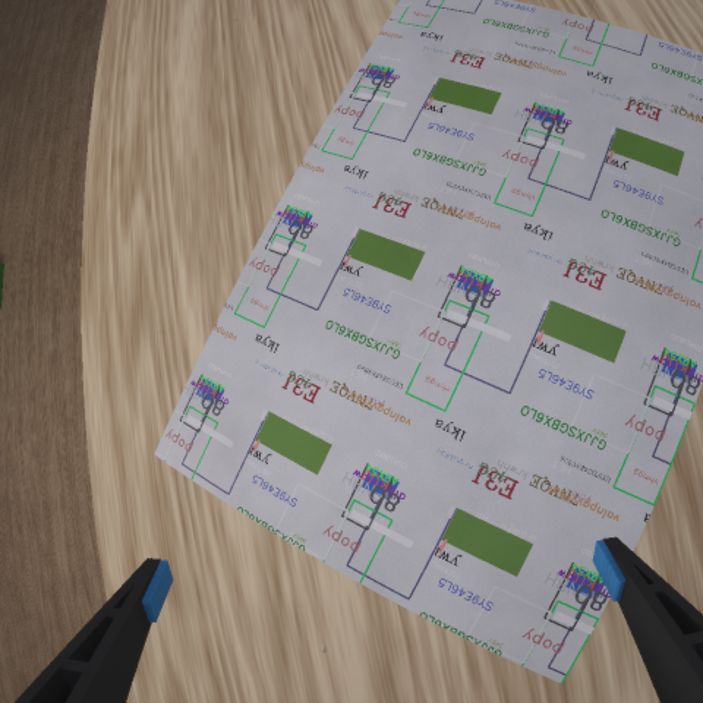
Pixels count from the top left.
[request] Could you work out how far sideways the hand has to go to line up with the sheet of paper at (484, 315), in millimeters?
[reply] 45 millimeters right.
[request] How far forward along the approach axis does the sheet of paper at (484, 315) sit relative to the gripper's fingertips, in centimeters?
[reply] 12 centimeters.
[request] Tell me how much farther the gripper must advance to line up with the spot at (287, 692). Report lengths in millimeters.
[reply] 56 millimeters.
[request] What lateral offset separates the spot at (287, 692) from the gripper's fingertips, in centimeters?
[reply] 4 centimeters left.
